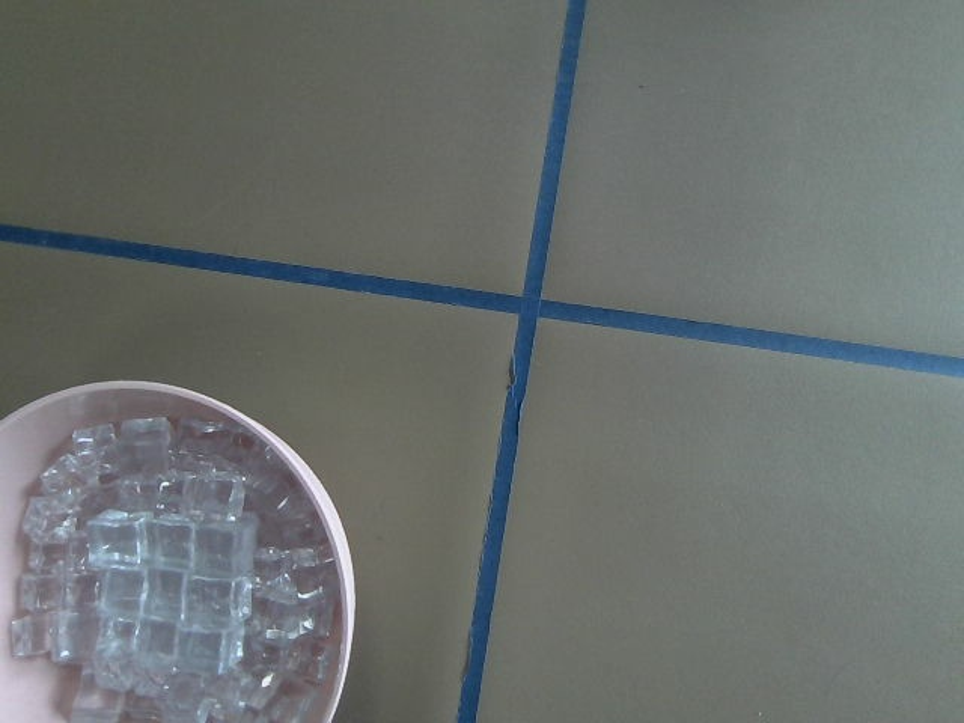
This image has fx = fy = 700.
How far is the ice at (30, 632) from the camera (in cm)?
34.1
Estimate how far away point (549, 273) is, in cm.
39.1
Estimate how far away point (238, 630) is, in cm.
33.4
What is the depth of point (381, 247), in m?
0.399
